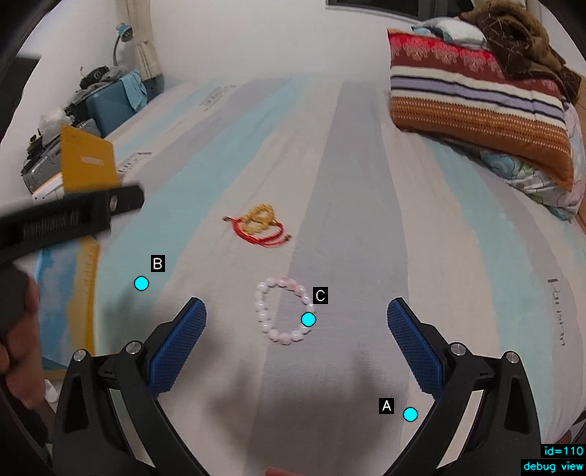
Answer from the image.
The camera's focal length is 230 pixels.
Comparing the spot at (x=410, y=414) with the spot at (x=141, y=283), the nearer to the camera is the spot at (x=410, y=414).
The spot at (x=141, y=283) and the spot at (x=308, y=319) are 22.1 cm apart.
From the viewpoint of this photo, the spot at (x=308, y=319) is 21.8 cm away.
